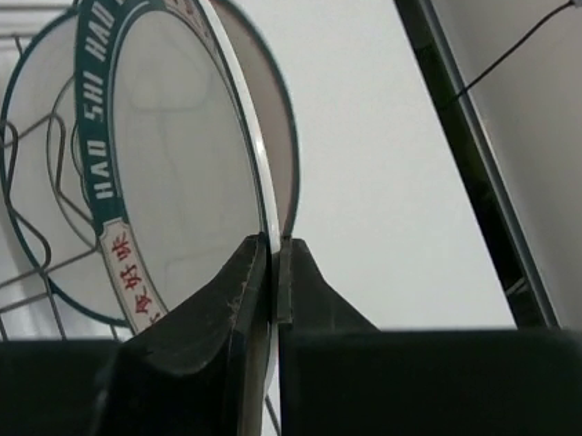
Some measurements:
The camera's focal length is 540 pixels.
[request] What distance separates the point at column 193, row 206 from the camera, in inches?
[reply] The z-distance from the camera to the point at column 193, row 206 is 7.2 inches.
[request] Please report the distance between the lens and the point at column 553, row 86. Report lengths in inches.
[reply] As far as I can tell, the point at column 553, row 86 is 30.8 inches from the camera.
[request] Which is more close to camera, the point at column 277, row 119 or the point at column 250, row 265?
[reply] Of the point at column 250, row 265 and the point at column 277, row 119, the one nearer the lens is the point at column 250, row 265.
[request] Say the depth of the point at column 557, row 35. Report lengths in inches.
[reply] In this image, the depth of the point at column 557, row 35 is roughly 29.8 inches.
